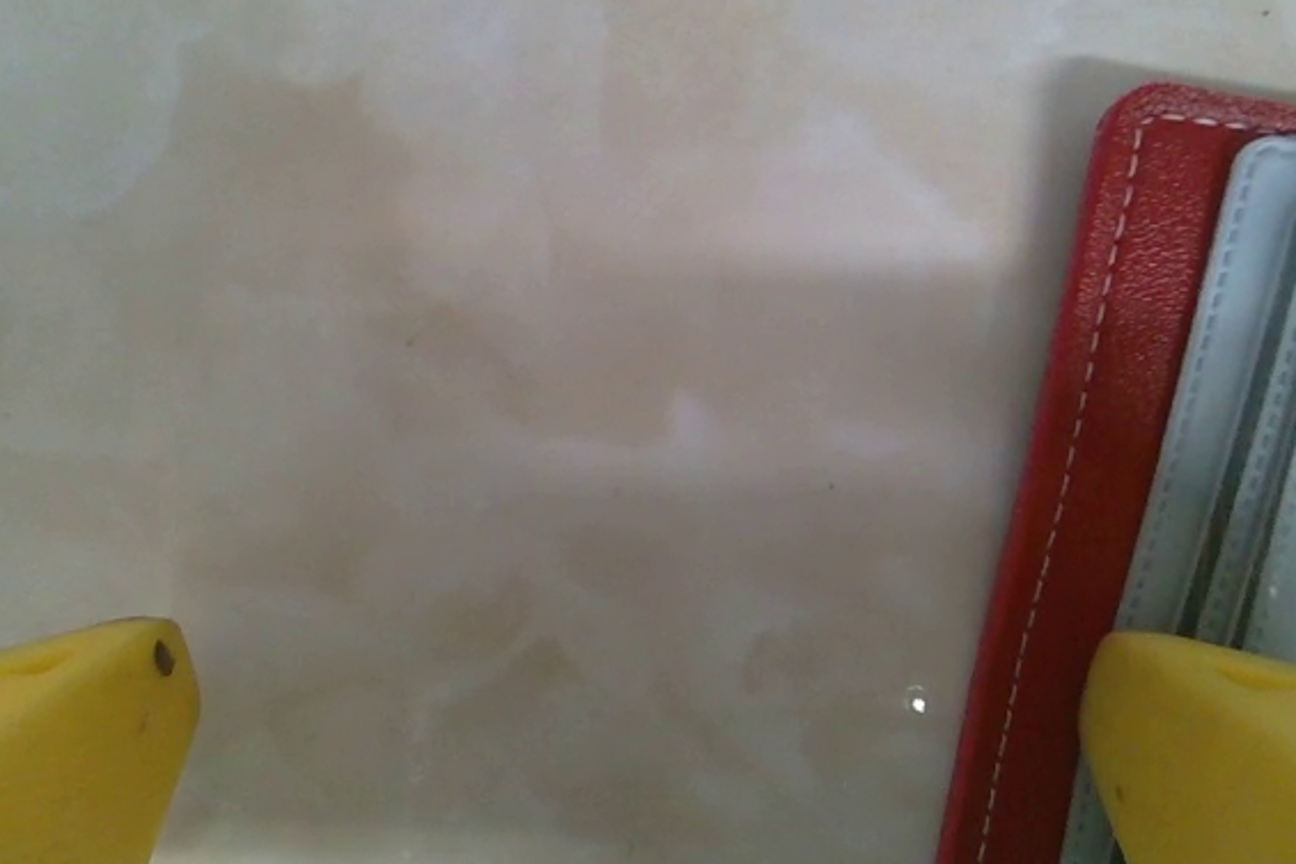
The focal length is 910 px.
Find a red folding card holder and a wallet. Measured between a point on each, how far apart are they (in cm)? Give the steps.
Red folding card holder: at (1168, 140), depth ~ 9.1 cm
Wallet: at (1200, 484), depth ~ 9.0 cm
Gap in the image plane ~ 3.5 cm
Depth gap = 9.1 - 9.0 = 0.1 cm
Distance = sqrt(gap in the image plane**2 + depth gap**2) = sqrt(3.5**2 + 0.1**2) = 3.5 cm
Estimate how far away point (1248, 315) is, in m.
0.089
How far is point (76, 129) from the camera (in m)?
0.100
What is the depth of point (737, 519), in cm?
9.8
